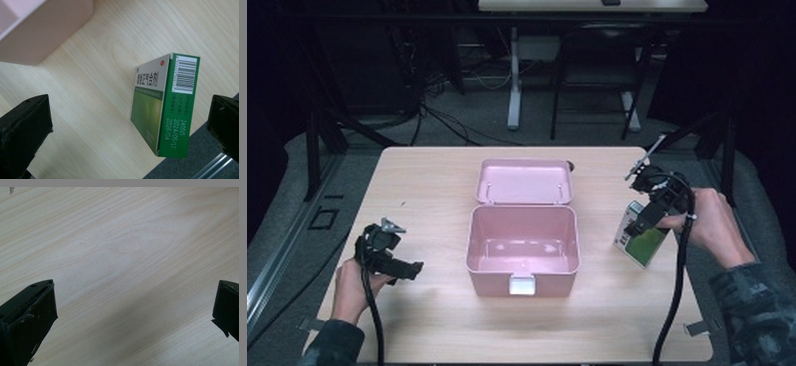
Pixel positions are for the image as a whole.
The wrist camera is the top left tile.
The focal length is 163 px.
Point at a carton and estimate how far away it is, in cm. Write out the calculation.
Pixel: (163, 104)
Endpoints: (156, 155), (169, 54)
Span in pixels = √((169 - 156)² + (155 - 54)²) = 102 px
Real span ≈ 8.8 cm
Depth = focal length × real span / span in pixels = 163 × 8.8 / 102 = 14.1 cm
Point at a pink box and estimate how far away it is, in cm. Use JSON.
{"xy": [20, 31], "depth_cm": 15.6}
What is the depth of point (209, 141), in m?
1.038
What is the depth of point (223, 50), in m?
0.283
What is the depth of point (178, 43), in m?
0.279
